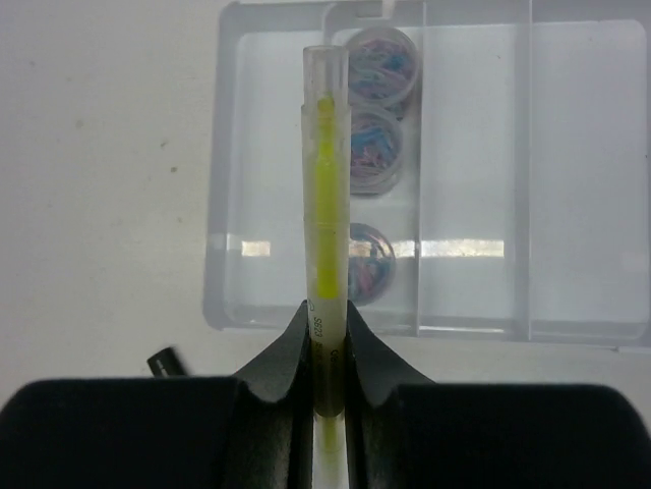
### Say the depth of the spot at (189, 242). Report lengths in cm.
34.9

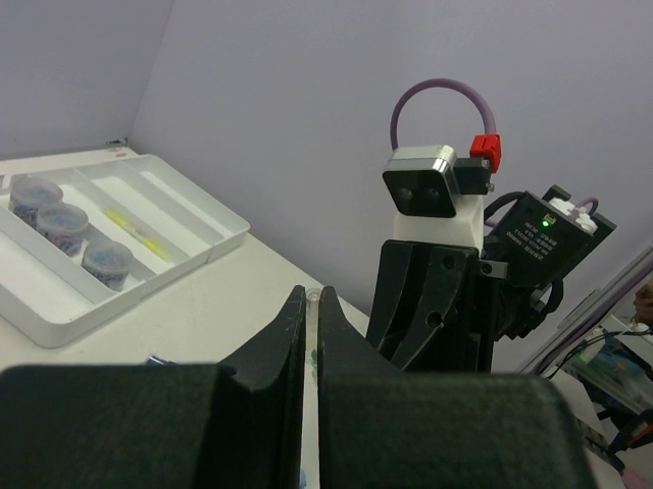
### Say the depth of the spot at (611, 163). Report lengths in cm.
67.5

